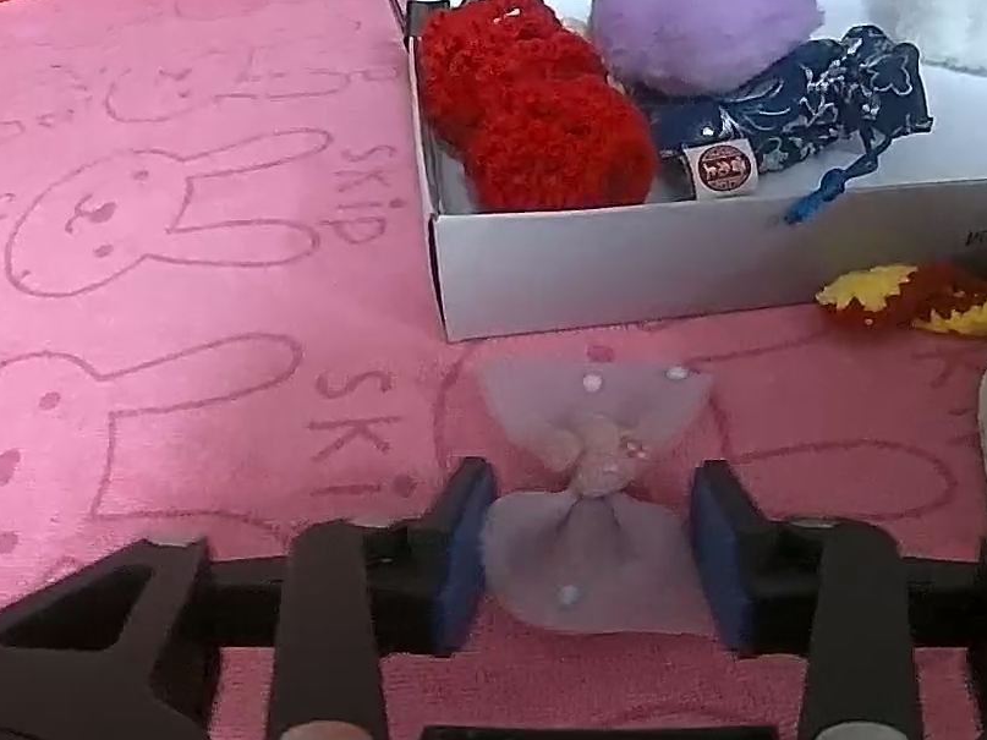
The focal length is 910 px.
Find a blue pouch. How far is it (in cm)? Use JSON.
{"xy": [798, 113], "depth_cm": 25.2}
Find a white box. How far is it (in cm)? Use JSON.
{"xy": [603, 285], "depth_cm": 21.0}
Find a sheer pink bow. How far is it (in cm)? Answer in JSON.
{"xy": [590, 467], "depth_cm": 17.6}
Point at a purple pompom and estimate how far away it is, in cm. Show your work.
Location: (702, 10)
Edges: (588, 28), (820, 9)
Apparent size = sqrt((820 - 588)^2 + (28 - 9)^2) = 233 px
Actual size: about 6.7 cm
Distance = focal length * actual size / apparent size = 910 * 6.7 / 233 = 26.2 cm
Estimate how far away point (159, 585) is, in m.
0.080
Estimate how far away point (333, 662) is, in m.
0.070
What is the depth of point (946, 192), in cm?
21.1
